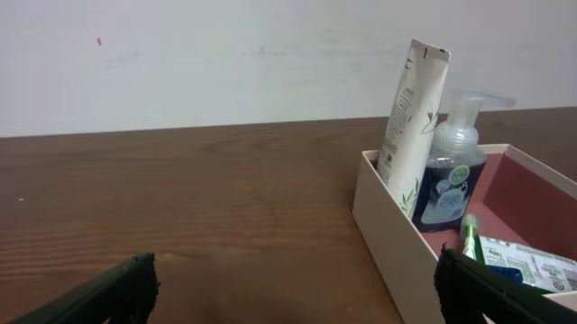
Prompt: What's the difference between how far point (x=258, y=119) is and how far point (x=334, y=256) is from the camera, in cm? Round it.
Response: 30 cm

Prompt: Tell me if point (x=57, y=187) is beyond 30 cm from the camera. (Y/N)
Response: Y

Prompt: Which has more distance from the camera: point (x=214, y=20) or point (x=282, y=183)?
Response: Point (x=214, y=20)

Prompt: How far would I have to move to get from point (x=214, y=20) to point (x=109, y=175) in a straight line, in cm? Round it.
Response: 31 cm

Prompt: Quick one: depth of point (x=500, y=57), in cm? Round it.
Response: 64 cm

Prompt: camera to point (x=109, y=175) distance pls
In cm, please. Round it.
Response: 44 cm

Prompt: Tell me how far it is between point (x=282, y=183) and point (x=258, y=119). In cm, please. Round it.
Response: 22 cm

